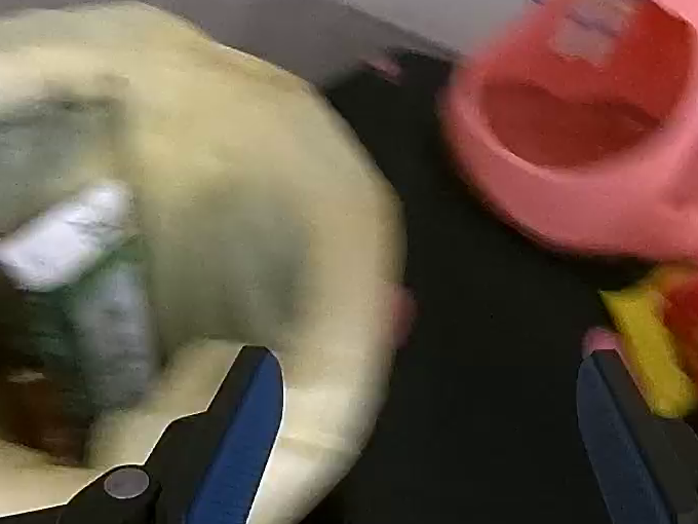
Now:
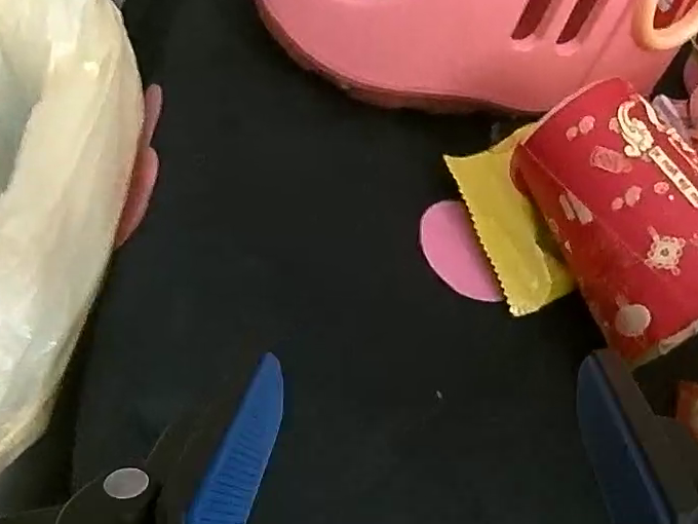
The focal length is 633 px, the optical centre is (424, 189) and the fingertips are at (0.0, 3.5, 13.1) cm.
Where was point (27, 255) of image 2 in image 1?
[343, 368]
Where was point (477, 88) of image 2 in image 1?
[637, 246]
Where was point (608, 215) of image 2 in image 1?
out of view
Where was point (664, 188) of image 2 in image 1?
out of view
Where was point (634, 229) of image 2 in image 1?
out of view
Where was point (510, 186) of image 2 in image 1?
[657, 322]
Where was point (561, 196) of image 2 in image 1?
out of view
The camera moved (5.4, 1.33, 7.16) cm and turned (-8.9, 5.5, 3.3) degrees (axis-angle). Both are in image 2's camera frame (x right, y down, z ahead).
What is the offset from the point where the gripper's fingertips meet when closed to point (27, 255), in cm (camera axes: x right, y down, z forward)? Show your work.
In image 1: (343, 368)
Lens distortion: too large to triangulate
Estimated depth ≈ 13.5 cm
Right of the camera ≈ -10.0 cm
Down from the camera ≈ 1.6 cm
Offset = (right, down, depth) - fingertips = (-10.0, 1.6, 13.5) - (0.0, 3.5, 13.1) = (-10.0, -1.9, 0.4) cm
If I closed now, would that point be between the fingertips? no
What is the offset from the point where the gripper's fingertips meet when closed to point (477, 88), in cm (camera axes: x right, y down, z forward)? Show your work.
In image 1: (637, 246)
Lens distortion: too large to triangulate
Estimated depth ≈ 24.4 cm
Right of the camera = (x - centre x) · depth / focal length = (477 - 424) · 24.4 / 633 = 2.0 cm
Down from the camera = (y - centre y) · depth / focal length = (88 - 189) · 24.4 / 633 = -3.9 cm
Offset = (right, down, depth) - fingertips = (2.0, -3.9, 24.4) - (0.0, 3.5, 13.1) = (2.0, -7.4, 11.3) cm
If I closed now, would that point be between the fingertips? no
